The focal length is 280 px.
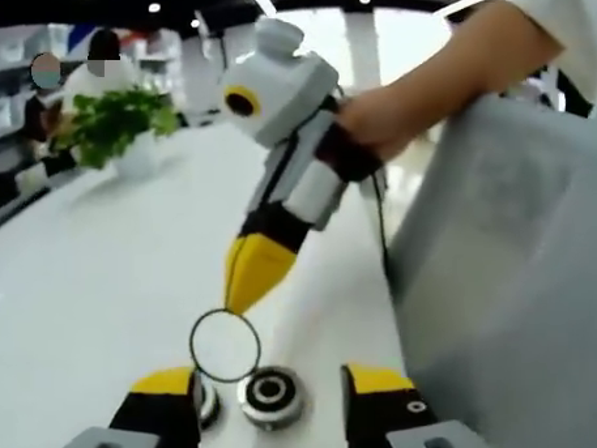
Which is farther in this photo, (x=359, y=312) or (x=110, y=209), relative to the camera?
(x=110, y=209)

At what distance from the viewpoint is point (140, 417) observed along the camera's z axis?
0.058 m

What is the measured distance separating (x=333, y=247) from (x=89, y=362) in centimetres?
28.2

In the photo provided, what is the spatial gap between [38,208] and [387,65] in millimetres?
5267

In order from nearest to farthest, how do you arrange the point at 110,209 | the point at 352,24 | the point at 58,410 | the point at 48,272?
the point at 58,410
the point at 48,272
the point at 110,209
the point at 352,24

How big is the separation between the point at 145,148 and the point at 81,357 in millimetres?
663

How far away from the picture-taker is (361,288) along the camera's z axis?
0.252 m

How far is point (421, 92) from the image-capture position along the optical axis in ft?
0.639

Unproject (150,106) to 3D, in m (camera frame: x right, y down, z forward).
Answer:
(-0.390, -0.329, 0.633)

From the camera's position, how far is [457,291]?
0.194 metres

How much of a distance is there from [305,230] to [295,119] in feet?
0.253

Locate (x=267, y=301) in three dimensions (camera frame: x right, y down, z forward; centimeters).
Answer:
(-2.8, 7.0, 24.5)

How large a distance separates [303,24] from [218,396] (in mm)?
5450

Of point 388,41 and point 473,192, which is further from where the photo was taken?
point 388,41

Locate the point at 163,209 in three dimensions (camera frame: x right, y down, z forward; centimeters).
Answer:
(-24.5, -2.9, 46.8)

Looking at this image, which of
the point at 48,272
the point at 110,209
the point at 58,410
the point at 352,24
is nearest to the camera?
the point at 58,410

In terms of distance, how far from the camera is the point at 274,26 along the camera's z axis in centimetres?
15.0

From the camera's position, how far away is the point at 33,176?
1.484 metres

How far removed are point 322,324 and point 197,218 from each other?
281 millimetres

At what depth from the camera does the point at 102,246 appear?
0.365 metres

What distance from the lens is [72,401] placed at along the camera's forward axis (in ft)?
0.433

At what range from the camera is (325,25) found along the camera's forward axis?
13.431 ft
